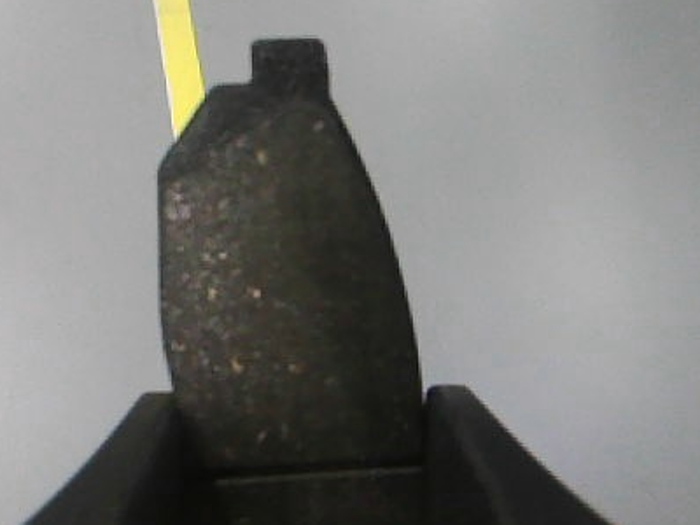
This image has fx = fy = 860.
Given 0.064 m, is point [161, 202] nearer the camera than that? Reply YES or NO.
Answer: NO
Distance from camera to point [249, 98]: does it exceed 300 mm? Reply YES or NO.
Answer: NO
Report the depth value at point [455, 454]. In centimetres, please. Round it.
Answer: I'd say 10 cm.
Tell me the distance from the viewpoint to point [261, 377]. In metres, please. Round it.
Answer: 0.11 m, roughly.
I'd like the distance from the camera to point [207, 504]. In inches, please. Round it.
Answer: Roughly 4 in.
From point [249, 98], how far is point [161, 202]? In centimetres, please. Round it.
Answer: Approximately 2 cm.
